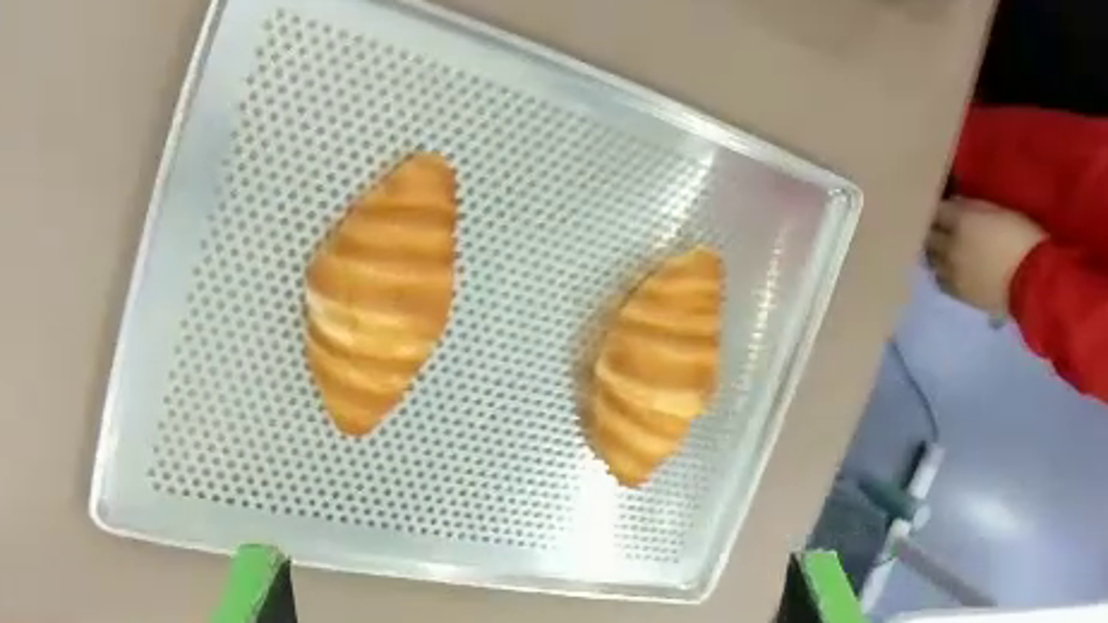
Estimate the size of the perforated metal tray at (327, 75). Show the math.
True size ≈ 30.7 cm
Edges: (379, 574), (553, 53)
Size in pixels = √((553 − 379)² + (574 − 53)²) = 549 px
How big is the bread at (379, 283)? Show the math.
True size ≈ 12.6 cm
Edges: (374, 428), (384, 179)
Size in pixels = √((384 − 374)² + (428 − 179)²) = 249 px
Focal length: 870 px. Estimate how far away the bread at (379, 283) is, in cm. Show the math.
Distance from the camera = focal length × true size / size in pixels = 870 × 12.6 / 249 = 44.0 cm
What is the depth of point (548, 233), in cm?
47.8
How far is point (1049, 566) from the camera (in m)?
2.402
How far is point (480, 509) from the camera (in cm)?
50.7
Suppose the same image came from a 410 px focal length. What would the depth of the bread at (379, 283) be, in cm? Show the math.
Distance from the camera = focal length × true size / size in pixels = 410 × 12.6 / 249 = 20.7 cm
